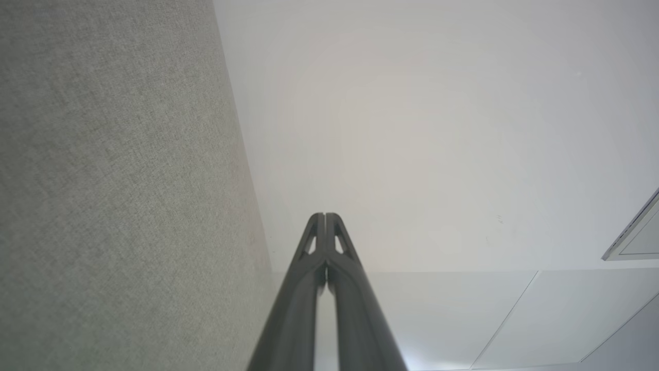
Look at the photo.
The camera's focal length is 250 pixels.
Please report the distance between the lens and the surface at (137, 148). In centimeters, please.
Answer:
17.0 cm
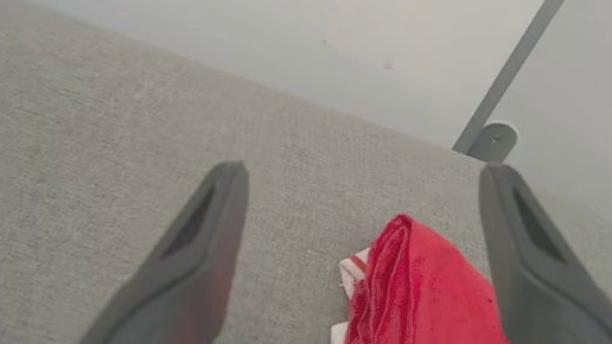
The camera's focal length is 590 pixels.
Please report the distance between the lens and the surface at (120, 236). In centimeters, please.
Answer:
27.9 cm
